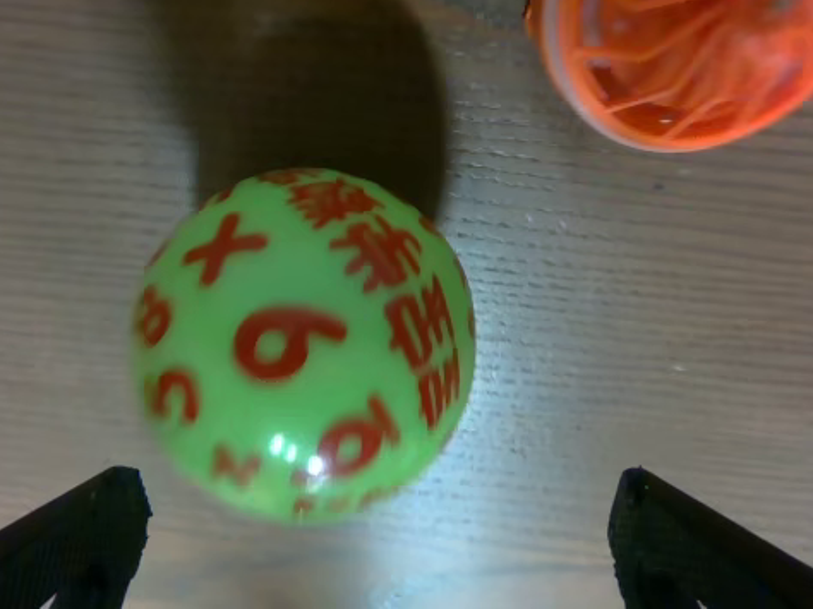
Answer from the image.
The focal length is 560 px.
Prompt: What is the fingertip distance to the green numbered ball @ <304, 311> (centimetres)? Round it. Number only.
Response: 4

